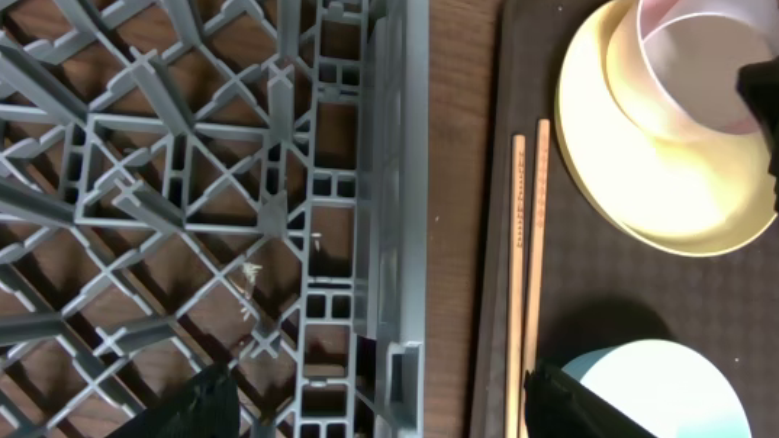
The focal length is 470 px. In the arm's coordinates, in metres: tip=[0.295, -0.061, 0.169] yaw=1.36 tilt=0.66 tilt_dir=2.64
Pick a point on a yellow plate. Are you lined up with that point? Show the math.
Yellow plate: pixel (682, 193)
Spot straight below the gripper: (310, 337)
Error right in the image ≈ 0.251 m
Error up in the image ≈ 0.097 m
Image right, in the arm's axes = (cos(yaw), sin(yaw)) = (cos(1.36), sin(1.36)) = (0.209, 0.978)
Image up, in the arm's axes = (-sin(yaw), cos(yaw)) = (-0.978, 0.209)
Move = error right × image right + error up × image up = 0.251 × (0.209, 0.978) + 0.097 × (-0.978, 0.209) = (-0.042, 0.266) m
Target = tip + move = (0.295, -0.061) + (-0.042, 0.266) = (0.253, 0.205) m
Distance to move = √((-0.042)² + 0.266²) = 0.269 m
Lined up (within 0.02 m)? 0.269 ≥ 0.02, so no
